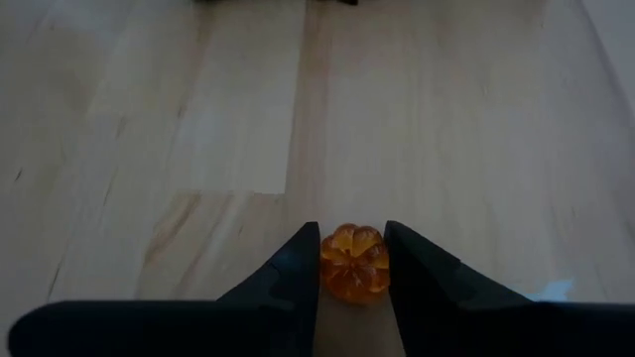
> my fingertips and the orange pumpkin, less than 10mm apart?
No
